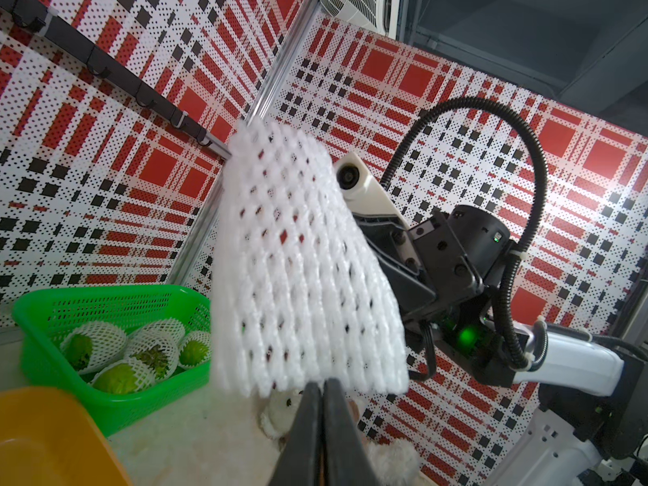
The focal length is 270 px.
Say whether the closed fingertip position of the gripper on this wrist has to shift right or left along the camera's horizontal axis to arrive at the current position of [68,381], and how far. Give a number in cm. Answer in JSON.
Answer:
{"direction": "left", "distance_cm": 31.7}

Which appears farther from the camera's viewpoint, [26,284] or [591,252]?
[591,252]

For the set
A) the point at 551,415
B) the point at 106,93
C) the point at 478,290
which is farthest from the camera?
the point at 106,93

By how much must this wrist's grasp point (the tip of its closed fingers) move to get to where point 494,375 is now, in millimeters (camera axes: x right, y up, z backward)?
(163, -68, -167)

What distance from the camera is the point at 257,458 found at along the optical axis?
1.611 ft

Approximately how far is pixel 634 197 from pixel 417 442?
743 mm

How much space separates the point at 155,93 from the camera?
0.475 m

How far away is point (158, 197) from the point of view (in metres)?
0.644

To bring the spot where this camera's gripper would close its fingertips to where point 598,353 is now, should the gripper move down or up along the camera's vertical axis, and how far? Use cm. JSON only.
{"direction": "down", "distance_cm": 7.0}

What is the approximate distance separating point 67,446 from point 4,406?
0.080 metres

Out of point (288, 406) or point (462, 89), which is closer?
point (288, 406)

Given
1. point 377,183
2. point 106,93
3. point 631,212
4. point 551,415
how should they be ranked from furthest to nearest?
point 631,212
point 106,93
point 551,415
point 377,183

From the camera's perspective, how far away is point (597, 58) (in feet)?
6.943

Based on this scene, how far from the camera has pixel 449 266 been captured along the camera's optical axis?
6.97 inches

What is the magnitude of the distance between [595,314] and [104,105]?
108.0 cm

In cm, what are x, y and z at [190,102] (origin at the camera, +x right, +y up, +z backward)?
(-29.2, 28.8, -59.0)

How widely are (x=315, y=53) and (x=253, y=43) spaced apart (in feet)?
0.632

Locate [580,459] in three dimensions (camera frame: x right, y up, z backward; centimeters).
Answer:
(32.2, -25.5, -34.9)

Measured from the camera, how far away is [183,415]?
49.0 cm

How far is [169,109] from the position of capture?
0.516 meters

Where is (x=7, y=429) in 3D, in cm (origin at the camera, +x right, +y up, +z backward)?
(-37.2, -20.4, -31.7)

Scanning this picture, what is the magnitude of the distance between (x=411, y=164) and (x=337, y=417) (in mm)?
724

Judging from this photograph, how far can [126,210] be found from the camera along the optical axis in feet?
1.933

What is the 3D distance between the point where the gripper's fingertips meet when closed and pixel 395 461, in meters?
0.545

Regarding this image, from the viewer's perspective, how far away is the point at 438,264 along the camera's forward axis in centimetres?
18.0

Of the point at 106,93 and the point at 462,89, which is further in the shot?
the point at 462,89

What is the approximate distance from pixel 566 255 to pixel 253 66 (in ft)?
2.911
